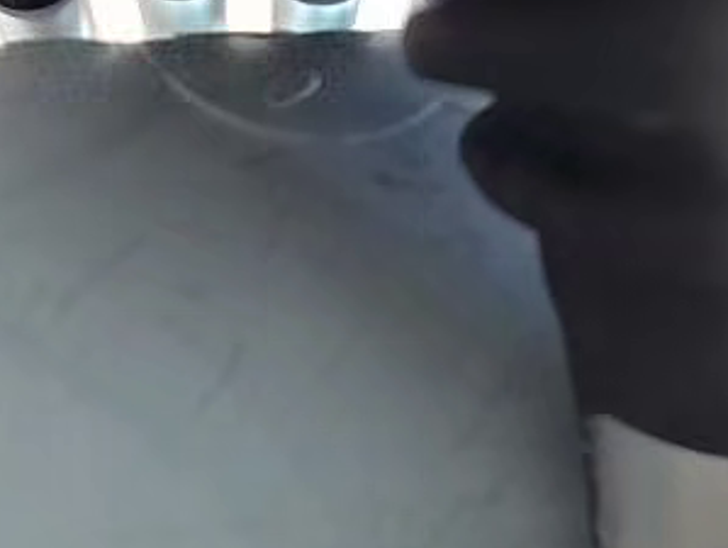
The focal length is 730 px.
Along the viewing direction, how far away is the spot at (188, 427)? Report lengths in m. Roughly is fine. 0.07
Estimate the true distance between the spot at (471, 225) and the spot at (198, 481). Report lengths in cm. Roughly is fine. 4
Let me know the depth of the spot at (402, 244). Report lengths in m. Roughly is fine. 0.08
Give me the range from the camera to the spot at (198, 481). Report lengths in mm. 75
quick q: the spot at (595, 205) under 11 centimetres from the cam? yes
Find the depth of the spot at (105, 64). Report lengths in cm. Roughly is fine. 9
